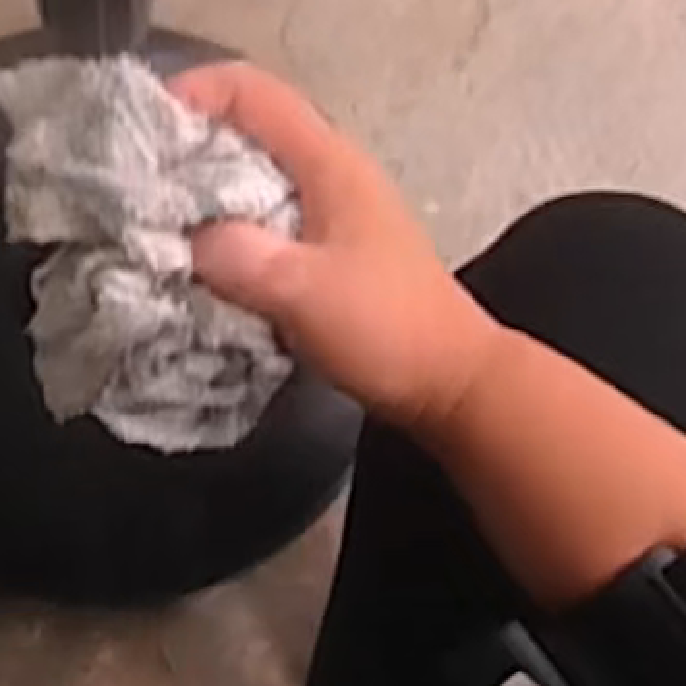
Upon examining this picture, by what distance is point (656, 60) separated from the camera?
107.0 cm

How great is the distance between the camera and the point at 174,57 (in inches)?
39.81

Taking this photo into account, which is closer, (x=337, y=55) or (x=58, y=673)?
(x=58, y=673)

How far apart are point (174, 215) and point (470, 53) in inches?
26.87

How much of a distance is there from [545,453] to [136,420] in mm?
139

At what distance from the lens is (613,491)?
1.386 feet

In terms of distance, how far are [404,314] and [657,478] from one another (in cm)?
9.7

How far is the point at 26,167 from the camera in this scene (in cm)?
41.1

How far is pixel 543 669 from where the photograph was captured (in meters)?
0.427

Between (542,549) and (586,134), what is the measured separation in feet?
2.187

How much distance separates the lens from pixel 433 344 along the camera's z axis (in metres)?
0.432

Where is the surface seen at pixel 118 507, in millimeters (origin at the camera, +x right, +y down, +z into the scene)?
(-182, 133, 1036)

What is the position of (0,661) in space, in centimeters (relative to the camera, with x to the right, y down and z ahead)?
(-23.9, 22.2, 87.1)

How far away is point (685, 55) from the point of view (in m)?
1.078

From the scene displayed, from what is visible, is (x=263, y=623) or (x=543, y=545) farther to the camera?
(x=263, y=623)

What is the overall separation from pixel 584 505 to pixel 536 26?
70.6 cm

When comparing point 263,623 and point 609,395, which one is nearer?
point 609,395

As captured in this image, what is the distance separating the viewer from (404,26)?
104.8 centimetres

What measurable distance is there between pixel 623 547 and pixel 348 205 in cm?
14.1

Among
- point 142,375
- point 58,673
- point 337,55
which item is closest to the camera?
point 142,375

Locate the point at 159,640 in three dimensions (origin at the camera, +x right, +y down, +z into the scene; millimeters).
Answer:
(-130, 212, 900)

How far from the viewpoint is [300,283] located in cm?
42.2

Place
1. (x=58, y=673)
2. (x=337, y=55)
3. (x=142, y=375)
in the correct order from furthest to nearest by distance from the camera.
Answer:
(x=337, y=55) > (x=58, y=673) > (x=142, y=375)
